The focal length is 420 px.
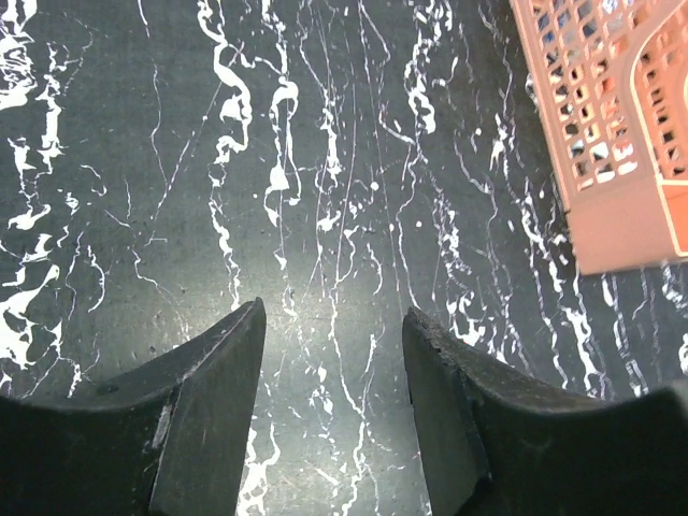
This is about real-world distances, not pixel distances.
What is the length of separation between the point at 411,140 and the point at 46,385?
1.036 ft

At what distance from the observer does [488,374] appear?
0.280ft

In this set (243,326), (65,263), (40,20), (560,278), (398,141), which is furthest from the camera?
(560,278)

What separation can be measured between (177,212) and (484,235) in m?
0.256

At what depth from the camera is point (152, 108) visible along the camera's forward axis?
286 mm

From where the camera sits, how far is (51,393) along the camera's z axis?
230 millimetres

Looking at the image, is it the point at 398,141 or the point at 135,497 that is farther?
the point at 398,141

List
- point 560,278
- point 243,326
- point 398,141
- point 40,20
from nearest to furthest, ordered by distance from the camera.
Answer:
point 243,326
point 40,20
point 398,141
point 560,278

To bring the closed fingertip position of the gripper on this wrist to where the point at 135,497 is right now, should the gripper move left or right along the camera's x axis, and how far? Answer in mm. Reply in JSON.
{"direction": "left", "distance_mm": 28}

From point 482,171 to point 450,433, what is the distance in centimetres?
34.6

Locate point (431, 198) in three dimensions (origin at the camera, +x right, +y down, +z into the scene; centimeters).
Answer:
(8.2, -5.4, 36.2)

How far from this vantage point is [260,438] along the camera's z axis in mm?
267

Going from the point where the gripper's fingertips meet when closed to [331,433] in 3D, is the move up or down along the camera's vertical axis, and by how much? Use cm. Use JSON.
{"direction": "down", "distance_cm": 9.8}

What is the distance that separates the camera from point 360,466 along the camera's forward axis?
0.287 metres

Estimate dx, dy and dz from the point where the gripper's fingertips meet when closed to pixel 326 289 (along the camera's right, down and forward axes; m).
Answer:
(-0.005, 0.002, 0.157)

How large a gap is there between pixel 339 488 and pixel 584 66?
42.9 cm

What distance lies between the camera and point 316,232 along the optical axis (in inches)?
12.32

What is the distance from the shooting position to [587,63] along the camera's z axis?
0.394m

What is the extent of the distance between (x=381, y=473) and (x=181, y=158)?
0.257 m

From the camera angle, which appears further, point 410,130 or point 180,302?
point 410,130

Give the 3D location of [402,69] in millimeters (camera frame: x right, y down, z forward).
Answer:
(61, -174, 382)

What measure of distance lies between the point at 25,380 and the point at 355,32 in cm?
35.5

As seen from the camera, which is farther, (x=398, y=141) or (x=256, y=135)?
(x=398, y=141)

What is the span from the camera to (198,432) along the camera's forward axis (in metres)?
0.082

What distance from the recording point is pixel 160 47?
0.976 ft

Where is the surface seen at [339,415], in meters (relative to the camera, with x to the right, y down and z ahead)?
(0.002, 0.106, 0.289)

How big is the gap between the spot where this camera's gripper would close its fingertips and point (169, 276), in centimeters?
15.7
